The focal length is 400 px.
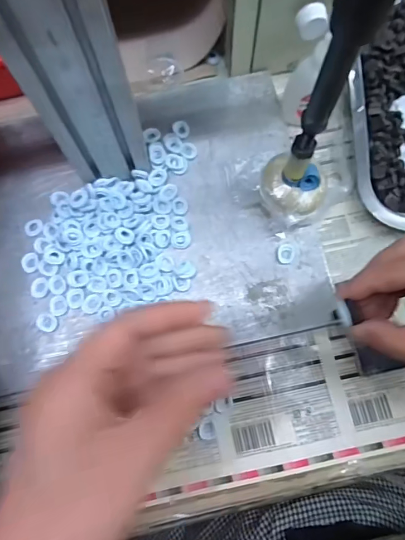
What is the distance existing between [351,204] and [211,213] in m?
0.13

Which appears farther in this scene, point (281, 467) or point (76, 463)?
point (281, 467)

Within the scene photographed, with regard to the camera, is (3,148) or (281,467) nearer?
(281,467)

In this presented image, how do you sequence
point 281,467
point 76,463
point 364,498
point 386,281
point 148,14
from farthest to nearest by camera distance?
point 148,14
point 364,498
point 281,467
point 386,281
point 76,463

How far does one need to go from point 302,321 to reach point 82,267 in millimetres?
188

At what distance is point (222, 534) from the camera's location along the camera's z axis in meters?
0.38

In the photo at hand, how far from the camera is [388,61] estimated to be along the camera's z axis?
1.239 ft

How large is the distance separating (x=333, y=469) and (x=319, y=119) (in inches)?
10.09

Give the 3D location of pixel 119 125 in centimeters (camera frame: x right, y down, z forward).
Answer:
(-5.8, -10.2, 28.3)

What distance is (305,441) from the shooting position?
1.033 ft

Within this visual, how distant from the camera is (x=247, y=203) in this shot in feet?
1.16

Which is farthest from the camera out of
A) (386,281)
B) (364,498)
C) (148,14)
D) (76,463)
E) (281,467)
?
(148,14)

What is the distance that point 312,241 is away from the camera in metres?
0.34

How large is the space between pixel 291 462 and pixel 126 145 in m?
0.28

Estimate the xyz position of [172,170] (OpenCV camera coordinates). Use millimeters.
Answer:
(-27, -89, 359)

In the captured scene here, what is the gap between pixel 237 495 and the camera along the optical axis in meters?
0.31

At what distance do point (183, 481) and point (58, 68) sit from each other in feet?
0.97

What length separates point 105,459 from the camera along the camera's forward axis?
160 millimetres

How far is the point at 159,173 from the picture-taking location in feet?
1.17

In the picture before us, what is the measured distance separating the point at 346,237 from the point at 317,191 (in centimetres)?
6.0

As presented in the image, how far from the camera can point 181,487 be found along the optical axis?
308 mm

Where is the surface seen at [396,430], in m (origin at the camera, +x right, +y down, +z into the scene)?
(0.153, 0.127, 0.316)

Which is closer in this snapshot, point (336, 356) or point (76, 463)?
point (76, 463)
